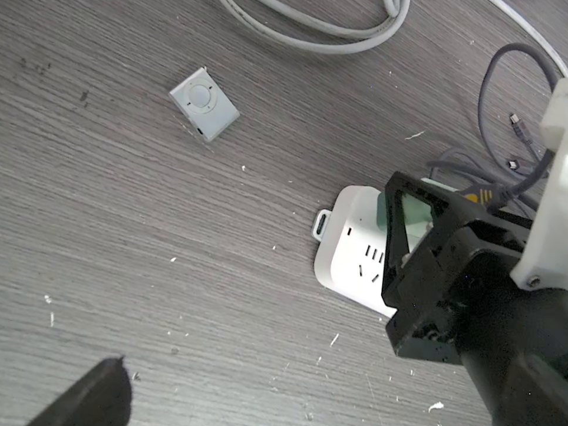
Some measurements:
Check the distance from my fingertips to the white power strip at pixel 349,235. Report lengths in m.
Approx. 0.18 meters

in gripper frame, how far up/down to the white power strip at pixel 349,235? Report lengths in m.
0.08 meters down

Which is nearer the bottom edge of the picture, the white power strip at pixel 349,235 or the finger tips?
The finger tips

